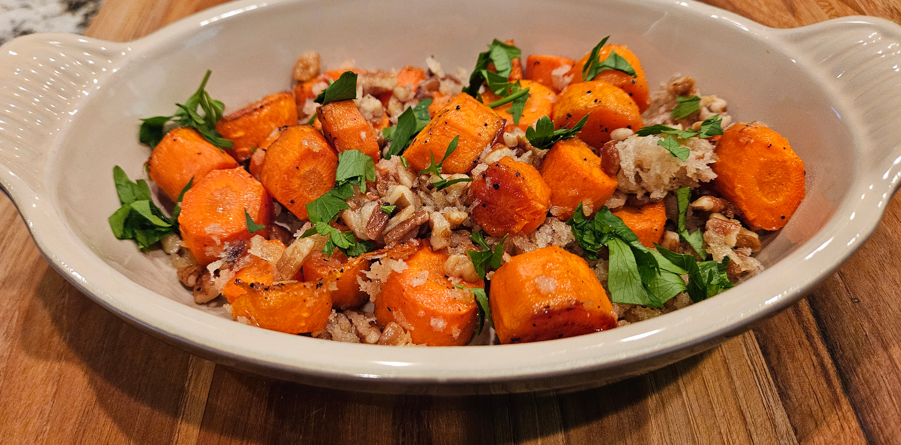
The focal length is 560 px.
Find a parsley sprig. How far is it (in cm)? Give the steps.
Pixel: (627, 260)
Opposite edges: (575, 212), (671, 297)
Apparent size = √((671 − 575)² + (297 − 212)²) = 128 px
Actual size ≈ 4.1 cm
Distance = focal length × actual size / apparent size = 560 × 4.1 / 128 = 17.9 cm
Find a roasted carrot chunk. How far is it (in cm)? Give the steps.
Pixel: (548, 297)
Opposite edges: (490, 296), (609, 300)
Apparent size = √((609 − 490)² + (300 − 296)²) = 119 px
Actual size ≈ 3.3 cm
Distance = focal length × actual size / apparent size = 560 × 3.3 / 119 = 15.5 cm
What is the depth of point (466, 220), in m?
0.189
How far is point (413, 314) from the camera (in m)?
0.169
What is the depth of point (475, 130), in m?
0.198
